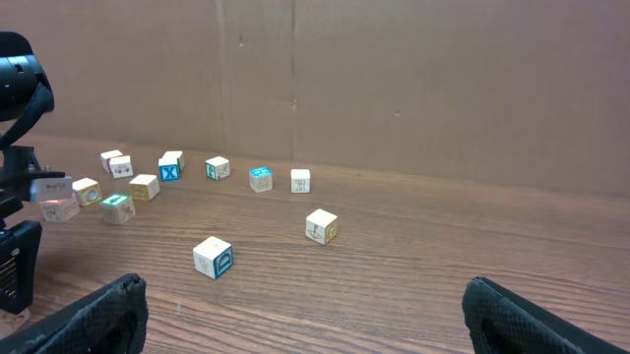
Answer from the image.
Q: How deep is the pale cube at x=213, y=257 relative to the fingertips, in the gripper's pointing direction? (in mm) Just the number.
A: 199
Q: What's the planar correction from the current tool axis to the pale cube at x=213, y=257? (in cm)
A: left: 10.6; down: 14.8
